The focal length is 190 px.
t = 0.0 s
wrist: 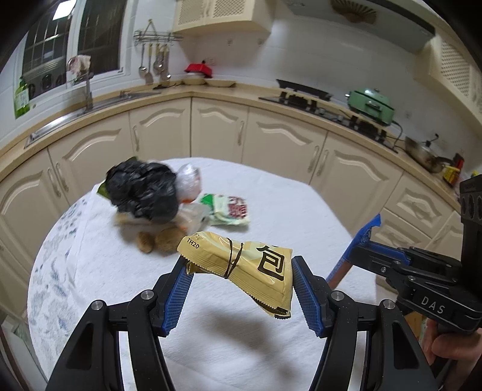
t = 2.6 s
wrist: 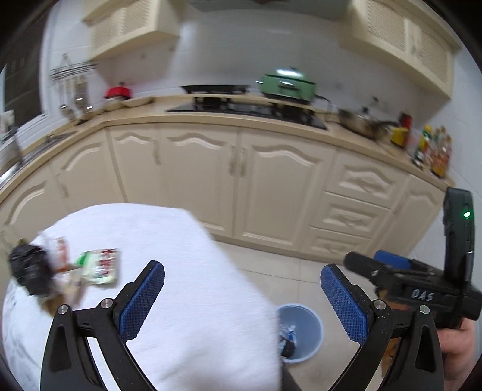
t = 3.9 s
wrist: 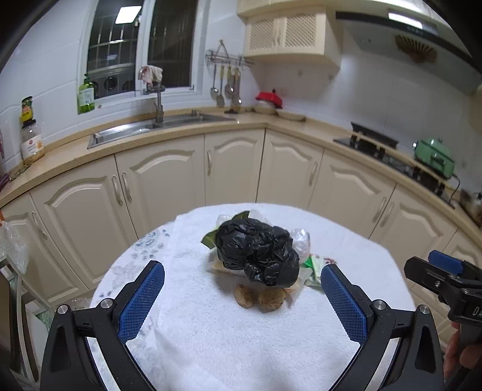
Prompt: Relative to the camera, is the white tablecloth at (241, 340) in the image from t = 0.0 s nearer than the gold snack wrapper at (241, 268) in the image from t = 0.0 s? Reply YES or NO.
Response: NO

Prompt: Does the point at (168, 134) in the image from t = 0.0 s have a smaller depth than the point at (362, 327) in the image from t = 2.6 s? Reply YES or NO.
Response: NO

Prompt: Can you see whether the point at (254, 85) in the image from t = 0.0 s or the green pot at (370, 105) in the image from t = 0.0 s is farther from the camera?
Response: The point at (254, 85) in the image from t = 0.0 s

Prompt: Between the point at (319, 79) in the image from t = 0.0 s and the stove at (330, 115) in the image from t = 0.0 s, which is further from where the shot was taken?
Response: The point at (319, 79) in the image from t = 0.0 s

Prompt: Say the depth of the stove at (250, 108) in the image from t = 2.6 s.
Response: About 920 mm

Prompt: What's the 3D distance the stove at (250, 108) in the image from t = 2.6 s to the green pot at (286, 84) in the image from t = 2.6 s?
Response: About 265 mm

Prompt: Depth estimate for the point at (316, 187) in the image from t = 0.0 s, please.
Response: About 945 mm

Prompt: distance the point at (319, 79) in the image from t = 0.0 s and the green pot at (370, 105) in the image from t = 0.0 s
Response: About 554 mm

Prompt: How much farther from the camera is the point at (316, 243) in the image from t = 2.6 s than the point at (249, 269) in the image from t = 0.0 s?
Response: 1054 mm

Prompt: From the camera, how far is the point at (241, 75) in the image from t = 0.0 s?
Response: About 1260 mm

